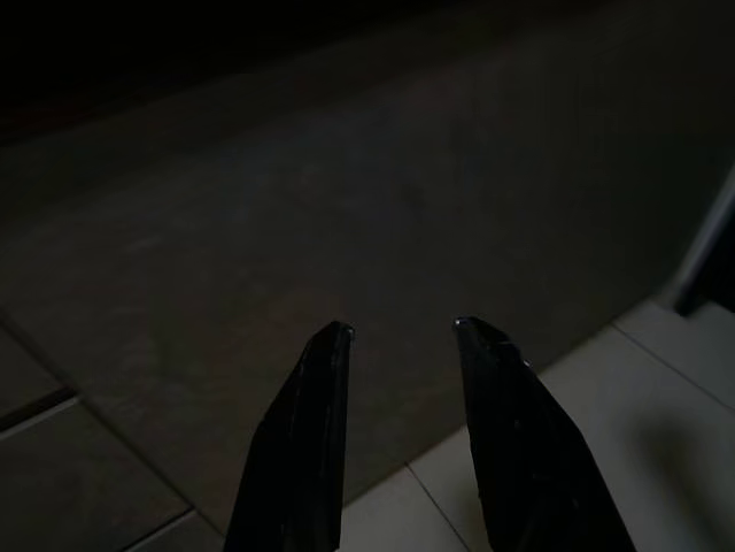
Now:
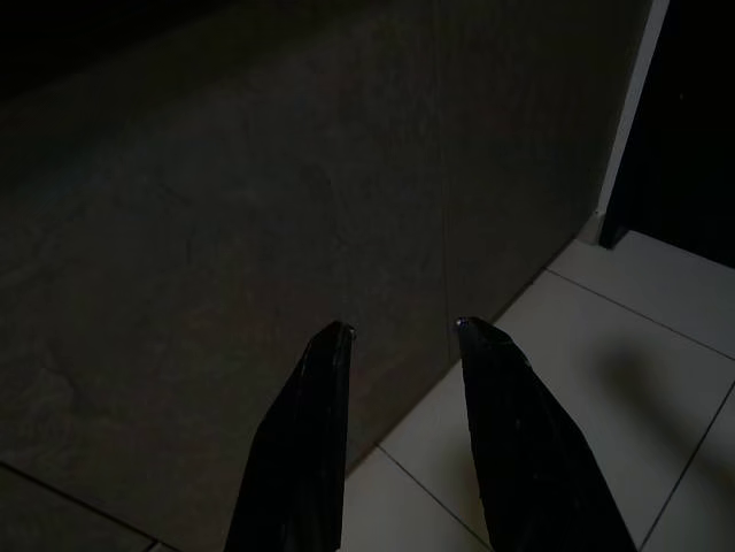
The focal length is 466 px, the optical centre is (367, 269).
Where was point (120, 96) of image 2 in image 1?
[264, 101]
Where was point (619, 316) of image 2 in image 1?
[682, 390]
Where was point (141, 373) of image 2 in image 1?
[219, 351]
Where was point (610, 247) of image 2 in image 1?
[685, 315]
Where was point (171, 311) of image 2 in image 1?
[258, 300]
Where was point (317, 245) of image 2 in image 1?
[399, 263]
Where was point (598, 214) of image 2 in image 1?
[679, 278]
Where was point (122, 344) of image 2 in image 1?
[209, 322]
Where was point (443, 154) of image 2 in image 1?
[537, 195]
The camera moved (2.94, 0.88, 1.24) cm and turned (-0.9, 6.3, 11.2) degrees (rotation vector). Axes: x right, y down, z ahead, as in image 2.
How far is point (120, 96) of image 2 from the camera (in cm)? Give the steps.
In image 1: (264, 101)
Lens distortion: small
Corrected for the turn = (264, 101) rotated by (0.9, -6.3, -11.2) degrees = (175, 116)
Disparity in x = 175 - 120 = 55 px
Pixels from centre = 175 - 367 = -192 px
Depth = (focal length * move right - pixels from centre * move ahead) / disparity = (466 * 2.94 - (-192) * 1.24) / 55 = (1370.04 - (-238.08)) / 55 = 1608.12 / 55 = 29.2 cm
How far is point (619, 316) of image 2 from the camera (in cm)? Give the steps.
In image 1: (682, 390)
Lens distortion: small
Corrected for the turn = (682, 390) rotated by (0.9, -6.3, -11.2) degrees = (627, 320)
Disparity in x = 627 - 619 = 8 px, too small to triangulate
Estimated depth ≈ 100.6 cm
